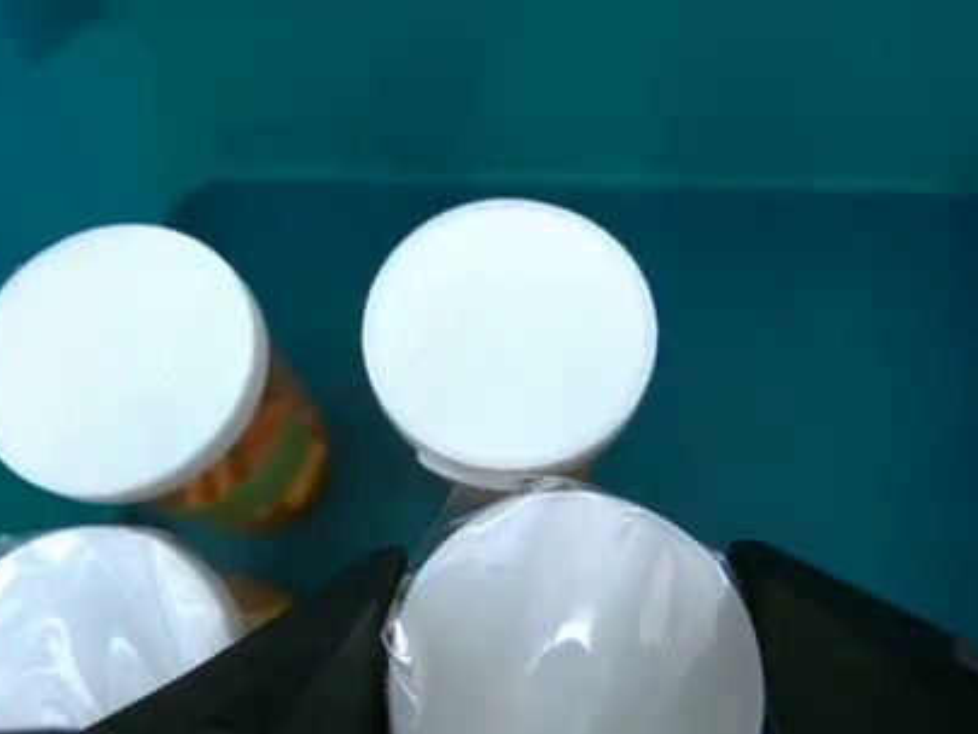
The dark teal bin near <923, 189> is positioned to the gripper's right.
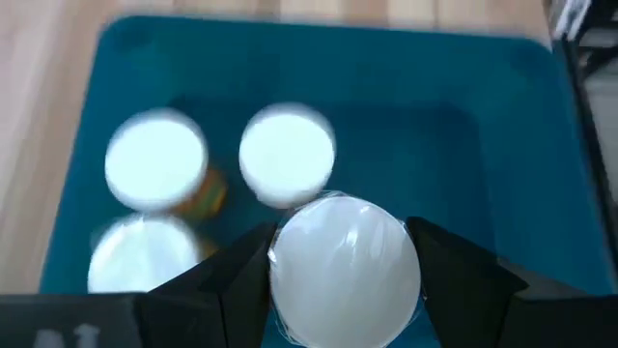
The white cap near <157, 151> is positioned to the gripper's left.
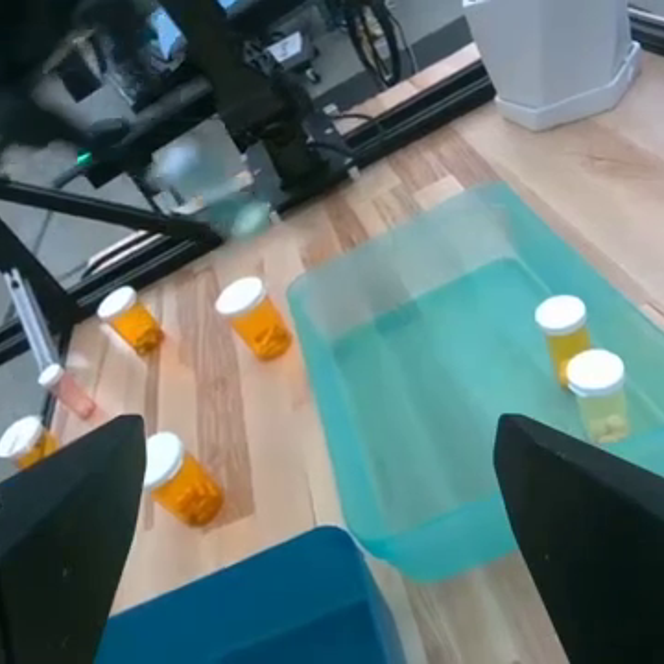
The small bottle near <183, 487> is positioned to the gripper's left.
